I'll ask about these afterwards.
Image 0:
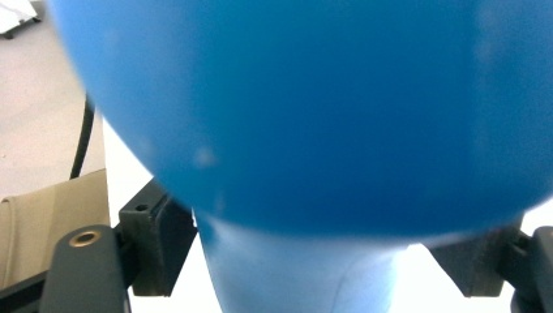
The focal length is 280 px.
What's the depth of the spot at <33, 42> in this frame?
6.8 ft

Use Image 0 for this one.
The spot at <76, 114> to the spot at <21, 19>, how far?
4.5 ft

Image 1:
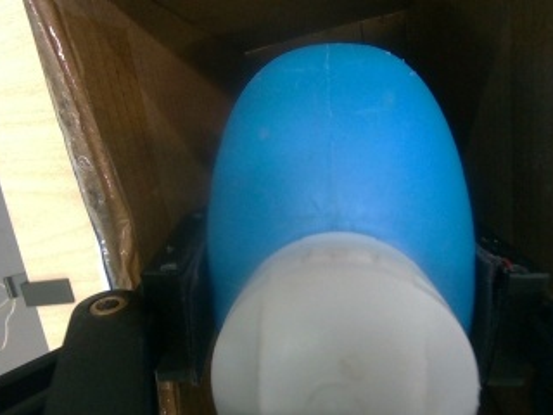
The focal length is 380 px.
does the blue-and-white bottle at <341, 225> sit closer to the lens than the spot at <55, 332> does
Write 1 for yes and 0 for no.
1

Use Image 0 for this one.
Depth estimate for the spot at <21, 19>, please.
7.1 ft

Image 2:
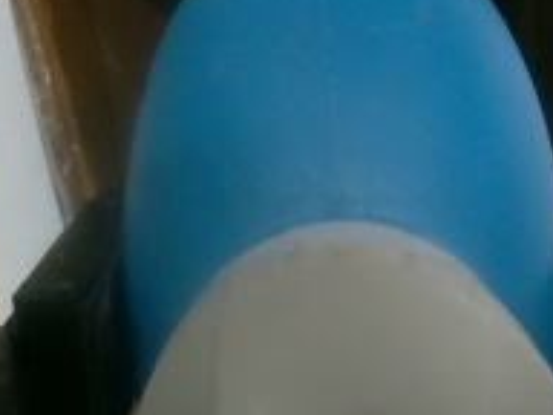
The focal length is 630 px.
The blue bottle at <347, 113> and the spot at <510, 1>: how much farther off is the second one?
0.2 ft

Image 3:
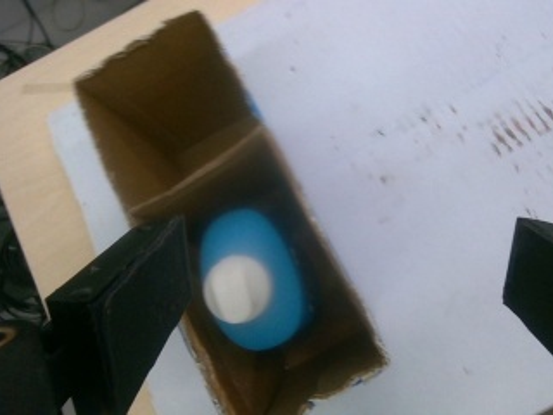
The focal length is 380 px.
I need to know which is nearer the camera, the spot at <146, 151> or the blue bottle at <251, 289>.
the blue bottle at <251, 289>

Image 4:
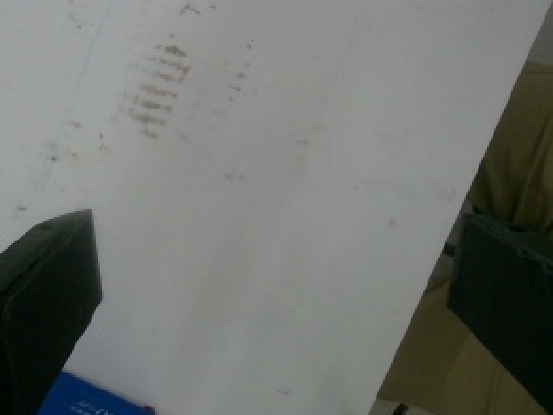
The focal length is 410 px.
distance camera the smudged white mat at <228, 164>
1.0 ft

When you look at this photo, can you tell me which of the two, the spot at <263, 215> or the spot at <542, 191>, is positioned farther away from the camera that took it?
the spot at <542, 191>

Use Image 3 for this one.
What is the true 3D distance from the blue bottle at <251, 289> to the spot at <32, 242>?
1.2 ft

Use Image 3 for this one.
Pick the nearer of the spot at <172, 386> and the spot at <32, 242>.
the spot at <172, 386>

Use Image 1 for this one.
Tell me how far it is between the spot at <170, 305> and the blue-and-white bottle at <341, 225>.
0.1 ft

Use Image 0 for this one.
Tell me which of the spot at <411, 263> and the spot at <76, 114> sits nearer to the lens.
the spot at <411, 263>

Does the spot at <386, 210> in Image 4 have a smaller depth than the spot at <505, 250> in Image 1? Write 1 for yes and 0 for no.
0

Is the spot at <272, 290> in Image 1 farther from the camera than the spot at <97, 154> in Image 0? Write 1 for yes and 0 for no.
0

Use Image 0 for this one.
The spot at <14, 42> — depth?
6.9 ft

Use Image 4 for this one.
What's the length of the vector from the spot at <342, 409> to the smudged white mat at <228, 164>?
0.7 ft

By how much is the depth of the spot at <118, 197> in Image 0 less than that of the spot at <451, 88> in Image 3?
0.6 ft

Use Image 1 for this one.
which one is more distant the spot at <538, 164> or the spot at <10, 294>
the spot at <10, 294>

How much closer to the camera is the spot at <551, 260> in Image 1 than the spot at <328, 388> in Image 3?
0.5 ft

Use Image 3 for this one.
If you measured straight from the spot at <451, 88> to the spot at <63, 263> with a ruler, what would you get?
1.5 ft

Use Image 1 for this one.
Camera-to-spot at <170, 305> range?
0.2 ft

